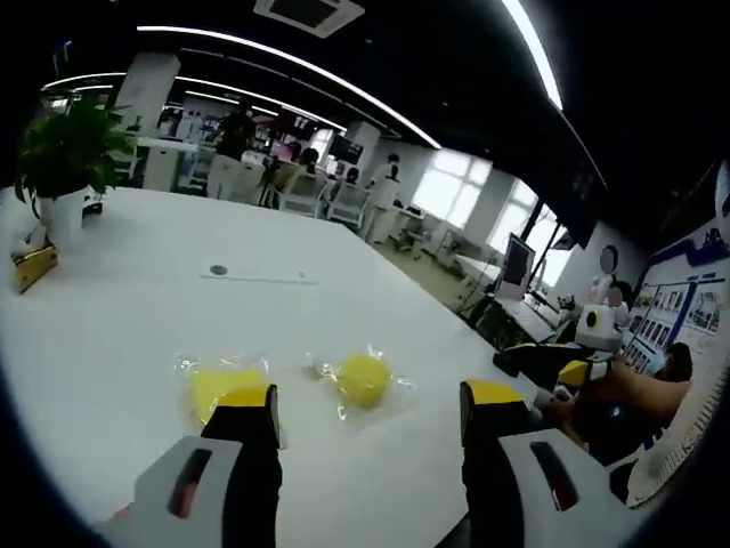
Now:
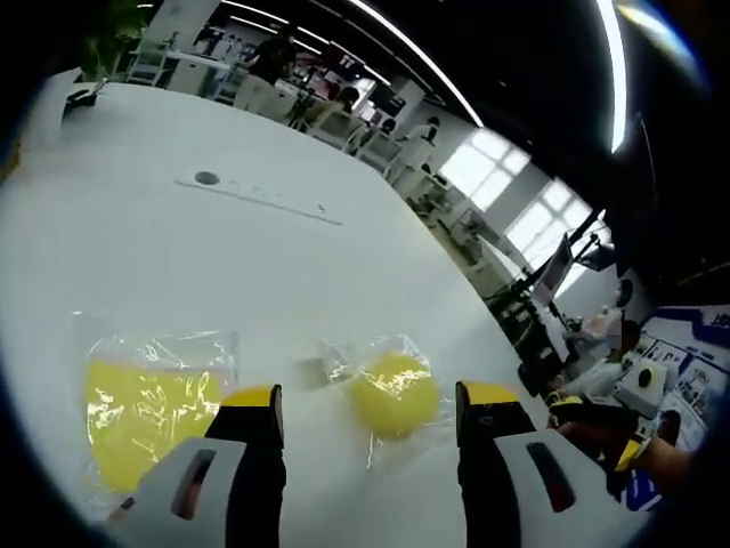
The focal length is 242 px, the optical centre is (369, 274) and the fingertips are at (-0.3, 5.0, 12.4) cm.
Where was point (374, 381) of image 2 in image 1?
[349, 372]
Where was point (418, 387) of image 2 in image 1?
[376, 372]
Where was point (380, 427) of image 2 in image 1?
[356, 398]
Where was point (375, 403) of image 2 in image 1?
[351, 386]
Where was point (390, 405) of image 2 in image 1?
[361, 386]
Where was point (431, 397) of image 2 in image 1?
[387, 377]
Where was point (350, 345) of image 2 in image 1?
[333, 356]
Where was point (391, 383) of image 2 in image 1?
[357, 370]
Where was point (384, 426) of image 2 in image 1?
[359, 400]
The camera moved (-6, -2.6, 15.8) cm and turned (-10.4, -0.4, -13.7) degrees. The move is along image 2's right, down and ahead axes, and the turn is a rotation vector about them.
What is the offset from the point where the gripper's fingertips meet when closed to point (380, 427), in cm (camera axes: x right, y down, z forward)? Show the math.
Same point in image 1: (356, 398)
Lens distortion: too large to triangulate
Estimated depth ≈ 17.5 cm
Right of the camera ≈ 0.9 cm
Down from the camera ≈ 12.9 cm
Offset = (right, down, depth) - fingertips = (0.9, 12.9, 17.5) - (-0.3, 5.0, 12.4) = (1.2, 7.9, 5.1) cm
Would closing now pinch that exact spot? no
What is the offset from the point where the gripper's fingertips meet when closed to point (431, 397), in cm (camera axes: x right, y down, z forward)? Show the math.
Same point in image 1: (387, 377)
Lens distortion: too large to triangulate
Estimated depth ≈ 20.2 cm
Right of the camera ≈ 5.9 cm
Down from the camera ≈ 11.6 cm
Offset = (right, down, depth) - fingertips = (5.9, 11.6, 20.2) - (-0.3, 5.0, 12.4) = (6.2, 6.6, 7.8) cm
Would closing now pinch that exact spot? no
